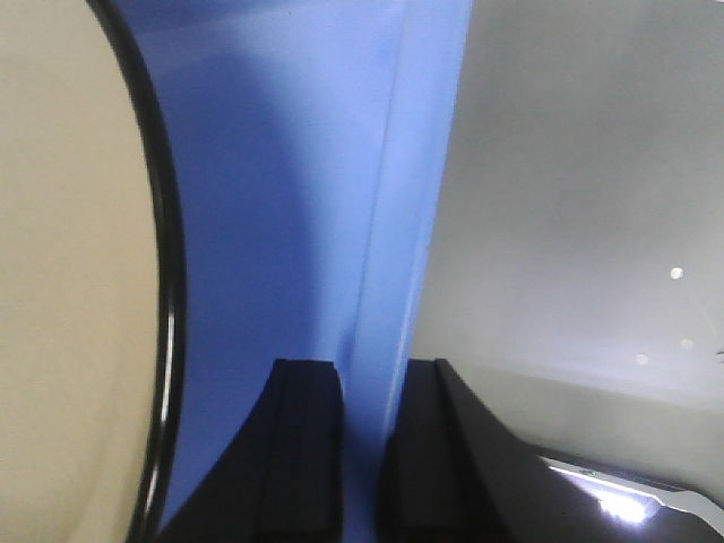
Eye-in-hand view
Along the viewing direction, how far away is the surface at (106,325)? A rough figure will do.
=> Approximately 13 cm
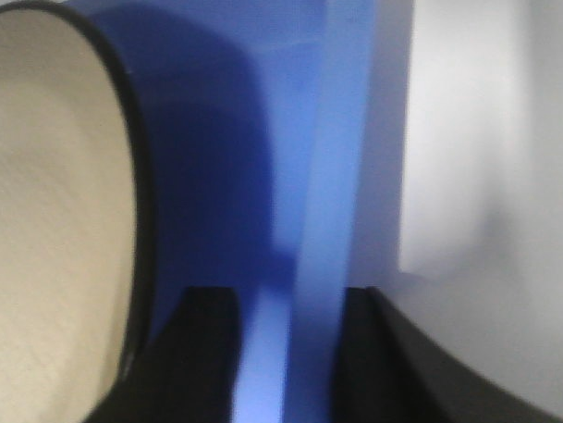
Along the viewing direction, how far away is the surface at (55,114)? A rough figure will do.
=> Approximately 16 cm
